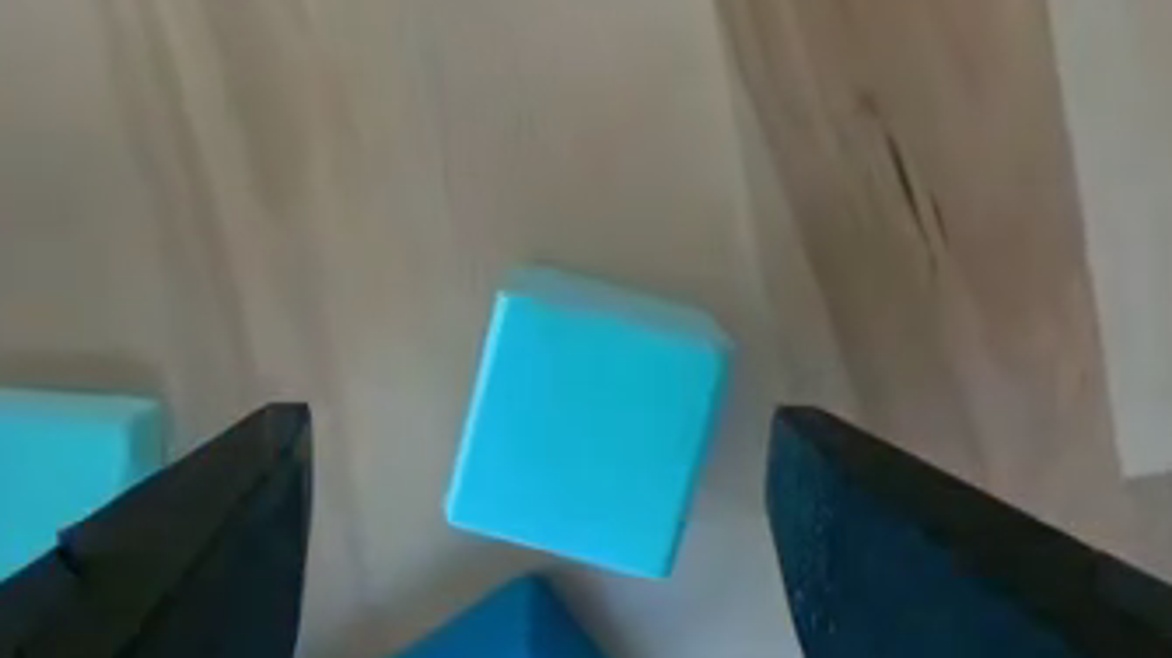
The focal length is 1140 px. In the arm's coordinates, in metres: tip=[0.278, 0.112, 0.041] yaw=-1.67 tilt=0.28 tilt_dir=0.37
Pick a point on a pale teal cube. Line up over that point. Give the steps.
Pale teal cube: pixel (47, 449)
Where the gripper would land: (571, 407)
Gap right in the picture ~ -0.074 m
Gap up in the picture ~ -0.011 m
Picture right, in the arm's axes = (cos(yaw), sin(yaw)) = (cos(-1.67), sin(-1.67)) = (-0.099, -0.995)
Picture up, in the arm's axes = (-sin(yaw), cos(yaw)) = (0.995, -0.099)
Move = gap right * picture right + gap up * picture up = -0.074 * (-0.099, -0.995) + (-0.011) * (0.995, -0.099) = (-0.004, 0.075) m
New position = tip + move = (0.278, 0.112) + (-0.004, 0.075) = (0.274, 0.187) m
Length of the move = sqrt((-0.004)**2 + 0.075**2) = 0.075 m
Already lined up (within 0.02 m)? 0.075 >= 0.02, so no
